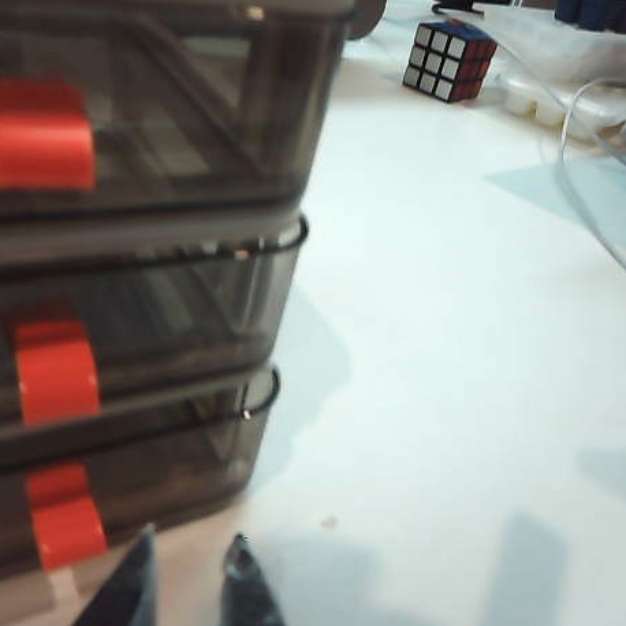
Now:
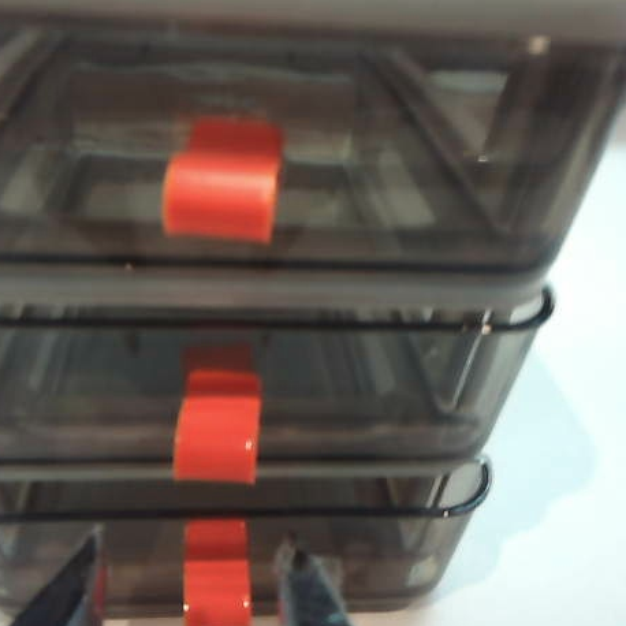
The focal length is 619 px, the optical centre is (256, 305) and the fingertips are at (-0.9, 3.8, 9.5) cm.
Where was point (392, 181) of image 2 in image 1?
[161, 139]
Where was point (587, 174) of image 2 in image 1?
[318, 120]
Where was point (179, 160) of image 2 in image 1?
out of view
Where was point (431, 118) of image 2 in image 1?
[192, 81]
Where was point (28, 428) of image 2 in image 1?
out of view
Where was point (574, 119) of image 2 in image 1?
[305, 77]
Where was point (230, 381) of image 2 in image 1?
[57, 331]
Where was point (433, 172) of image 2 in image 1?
[203, 127]
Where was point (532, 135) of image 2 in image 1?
[275, 92]
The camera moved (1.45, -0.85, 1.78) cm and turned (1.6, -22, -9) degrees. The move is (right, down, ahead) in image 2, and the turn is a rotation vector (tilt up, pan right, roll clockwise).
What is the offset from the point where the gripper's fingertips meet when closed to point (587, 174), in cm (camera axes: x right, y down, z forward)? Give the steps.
Match in image 1: (318, 120)
Lens distortion: small
With the camera's turn undone = (318, 120) rotated by (-1.6, 22, 9) degrees = (611, 149)
Disparity in y = 149 - 174 = -25 px
Pixels from centre = 149 - 305 = -156 px
Depth = (focal length × move down - pixels from centre × move ahead) / disparity = (619 × (-0.85) - (-156) × 1.78) / (-25) = (-526.15 - (-277.68)) / (-25) = -248.47 / (-25) = 9.9 cm
Right of the camera = (x - centre x) × depth / focal length = (587 - 256) × 9.9 / 619 = 5.3 cm
Down from the camera = (y - centre y) × depth / focal length = (174 - 305) × 9.9 / 619 = -2.1 cm
Offset = (right, down, depth) - fingertips = (5.3, -2.1, 9.9) - (-0.9, 3.8, 9.5) = (6.2, -5.9, 0.4) cm
Between the fingers? no
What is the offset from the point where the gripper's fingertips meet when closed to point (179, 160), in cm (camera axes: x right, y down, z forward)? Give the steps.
Match in image 1: out of view, so can't triangulate
Depth by eye ≈ 8.8 cm
Right of the camera = (x - centre x) × depth / focal length = (179 - 256) × 8.8 / 619 = -1.1 cm
Down from the camera = (y - centre y) × depth / focal length = (160 - 305) × 8.8 / 619 = -2.1 cm
Offset = (right, down, depth) - fingertips = (-1.1, -2.1, 8.8) - (-0.9, 3.8, 9.5) = (-0.2, -5.9, -0.7) cm
Between the fingers? no
